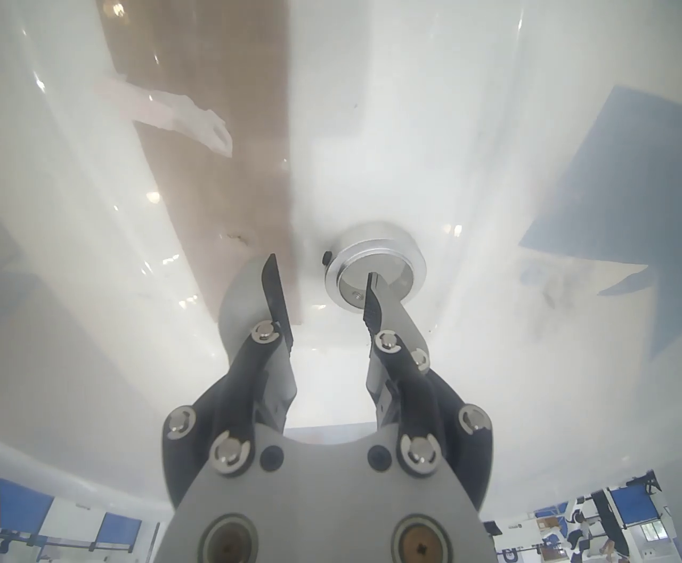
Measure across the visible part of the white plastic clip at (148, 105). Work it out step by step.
Physical size ≈ 5.1 cm
Opposite edges: (96, 86), (230, 135)
Size in the image = √((230 - 96)² + (135 - 86)²) = 143 px
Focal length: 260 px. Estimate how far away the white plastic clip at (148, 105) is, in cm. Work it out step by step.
Distance from the camera = focal length · physical size / size in the image = 260 · 5.1 / 143 = 9.3 cm
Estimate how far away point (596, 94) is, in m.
0.079
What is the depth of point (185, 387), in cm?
23.6
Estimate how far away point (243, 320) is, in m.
0.100
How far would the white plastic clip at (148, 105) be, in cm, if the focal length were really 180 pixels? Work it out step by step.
Distance from the camera = focal length · physical size / size in the image = 180 · 5.1 / 143 = 6.4 cm
